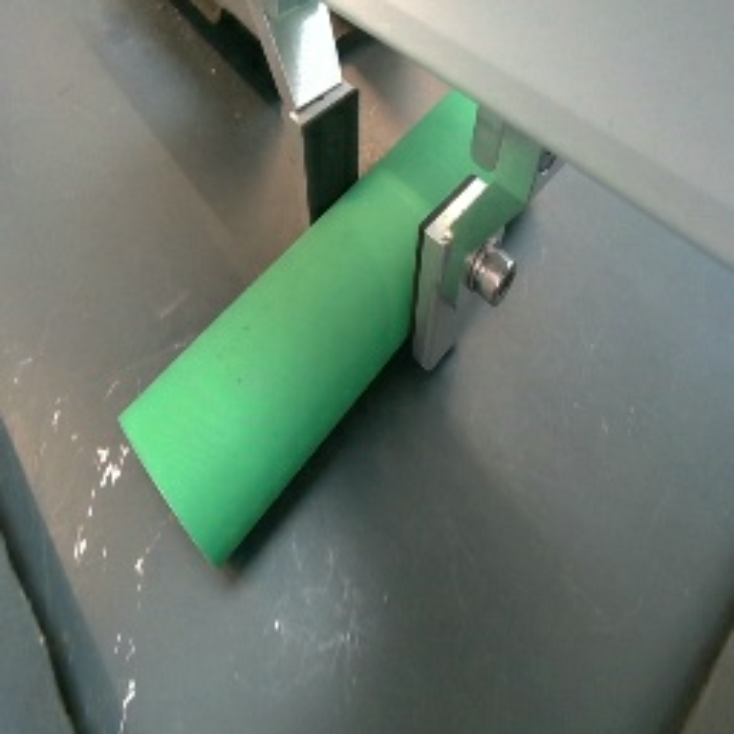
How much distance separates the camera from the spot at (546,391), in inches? about 5.5 in
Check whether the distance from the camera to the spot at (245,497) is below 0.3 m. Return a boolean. true
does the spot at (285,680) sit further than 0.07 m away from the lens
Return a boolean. true
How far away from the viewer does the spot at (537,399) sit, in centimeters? about 14.0 cm
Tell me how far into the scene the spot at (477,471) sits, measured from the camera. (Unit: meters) about 0.131 m
